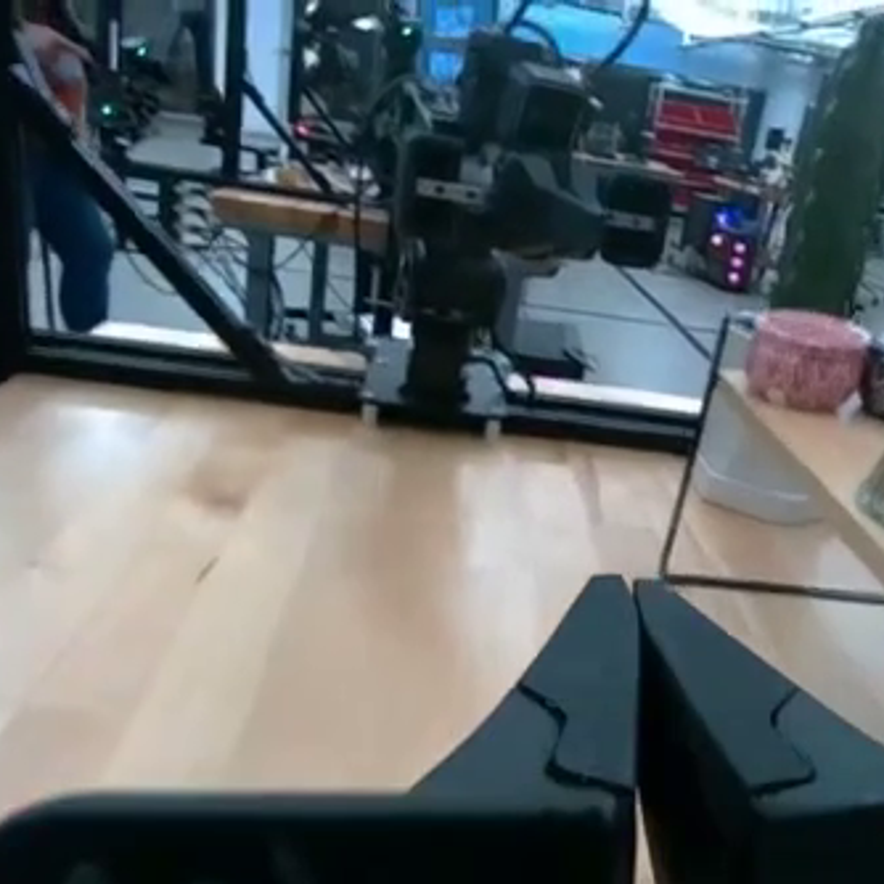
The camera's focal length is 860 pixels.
The pink holder appears at a camera distance of 43.9 cm.
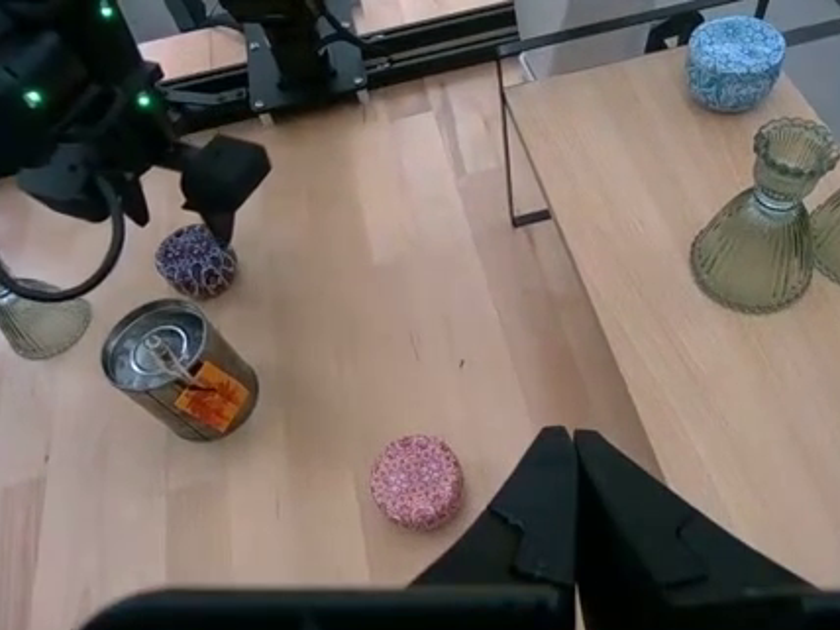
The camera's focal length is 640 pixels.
The blue speckled holder at (738, 42) appears at a camera distance of 41.2 cm.
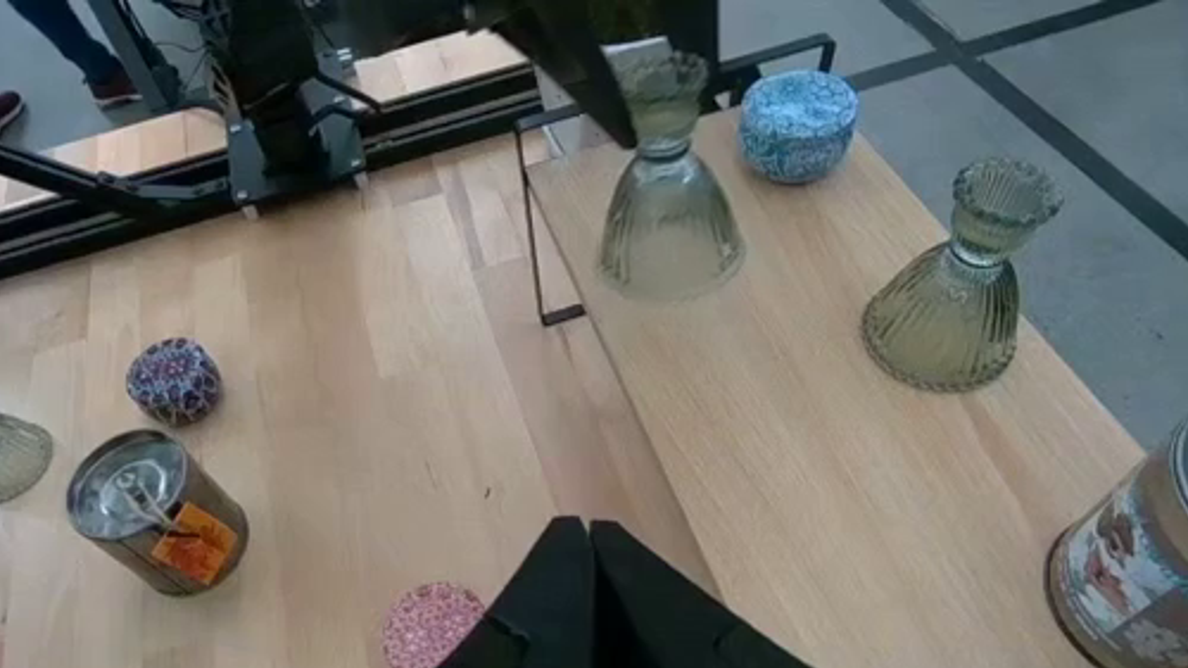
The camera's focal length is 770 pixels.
The blue round holder at (799, 103) appears at a camera distance of 42.1 cm.
